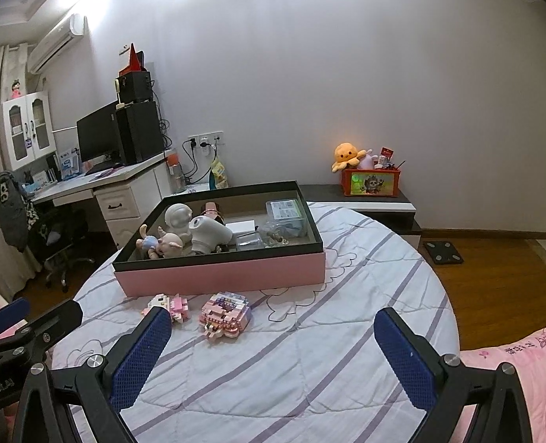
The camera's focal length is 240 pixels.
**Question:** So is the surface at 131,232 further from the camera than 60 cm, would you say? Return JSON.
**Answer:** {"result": true}

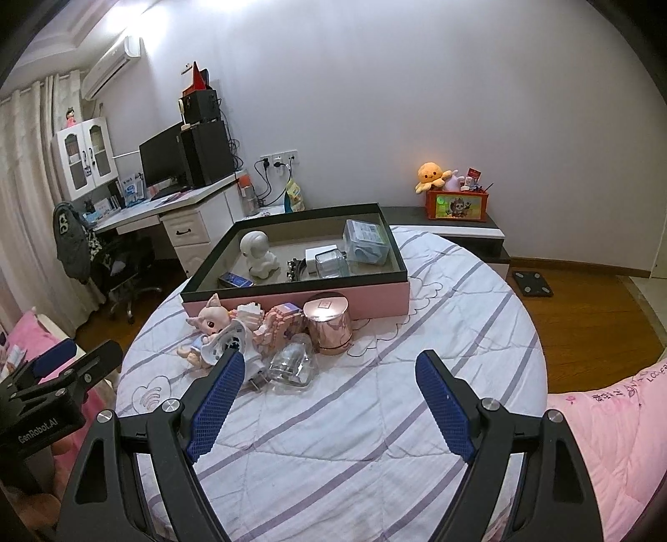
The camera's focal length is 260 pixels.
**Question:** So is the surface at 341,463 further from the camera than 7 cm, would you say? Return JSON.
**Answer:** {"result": true}

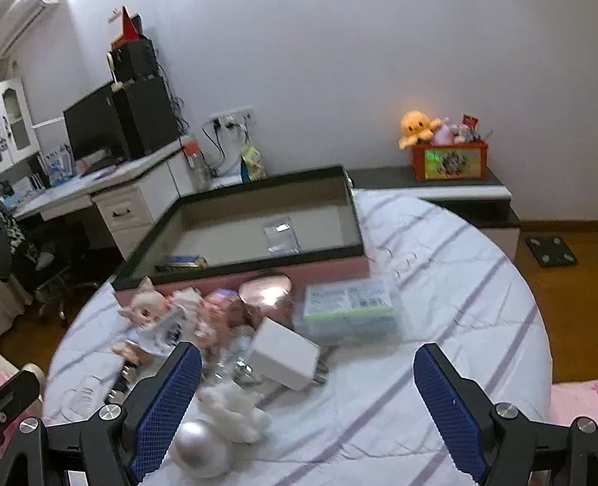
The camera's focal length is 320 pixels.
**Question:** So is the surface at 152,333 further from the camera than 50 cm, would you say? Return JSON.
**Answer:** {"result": false}

